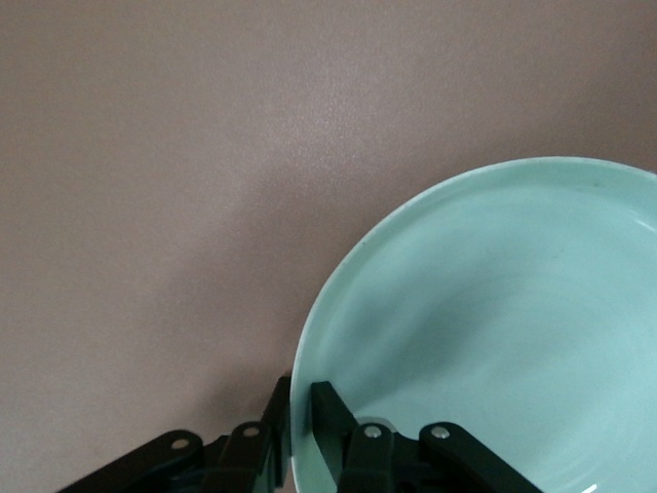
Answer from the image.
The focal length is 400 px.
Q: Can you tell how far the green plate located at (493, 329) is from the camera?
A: Approximately 156 millimeters.
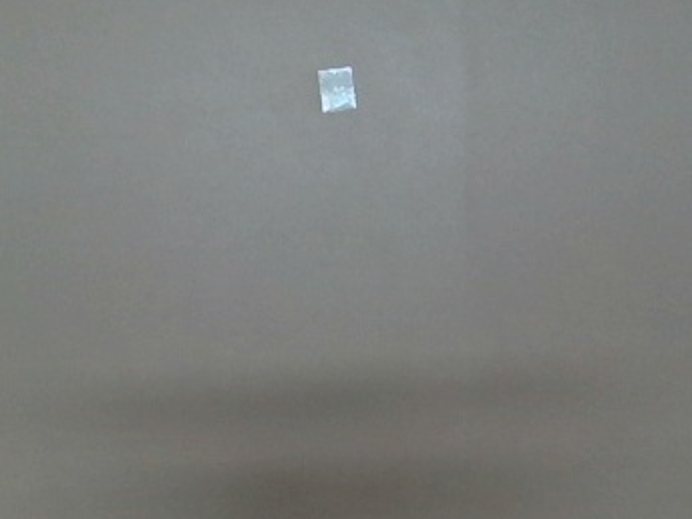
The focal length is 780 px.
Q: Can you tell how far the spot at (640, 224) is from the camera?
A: Approximately 567 millimeters.
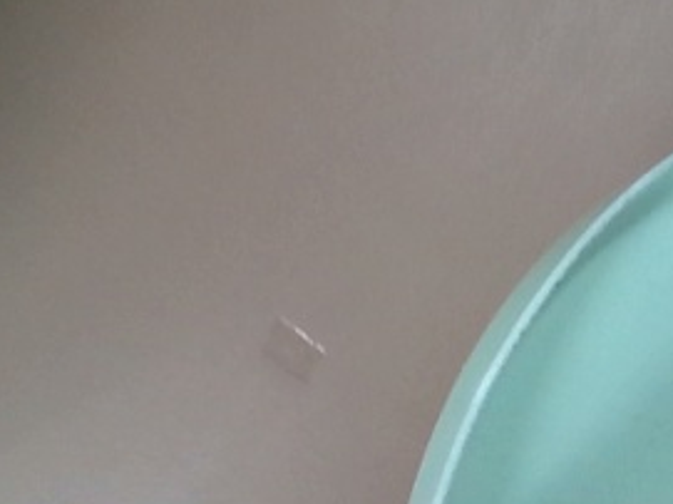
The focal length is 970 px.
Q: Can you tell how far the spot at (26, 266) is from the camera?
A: Approximately 520 millimeters.
